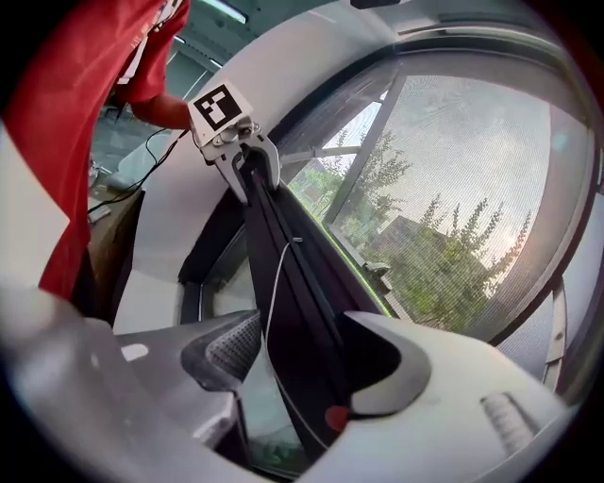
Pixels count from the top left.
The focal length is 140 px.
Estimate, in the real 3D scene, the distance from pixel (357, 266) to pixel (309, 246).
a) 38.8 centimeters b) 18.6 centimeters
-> a
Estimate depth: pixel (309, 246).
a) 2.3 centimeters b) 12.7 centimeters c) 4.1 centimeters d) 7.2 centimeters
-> b
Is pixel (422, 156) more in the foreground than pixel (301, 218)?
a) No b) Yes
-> a
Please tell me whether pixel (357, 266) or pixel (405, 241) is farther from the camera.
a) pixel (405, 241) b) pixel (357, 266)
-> b
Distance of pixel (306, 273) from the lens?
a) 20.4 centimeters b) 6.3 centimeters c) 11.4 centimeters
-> c
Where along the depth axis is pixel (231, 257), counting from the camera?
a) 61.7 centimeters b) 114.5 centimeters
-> a
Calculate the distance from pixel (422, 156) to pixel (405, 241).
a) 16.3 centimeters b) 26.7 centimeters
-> b
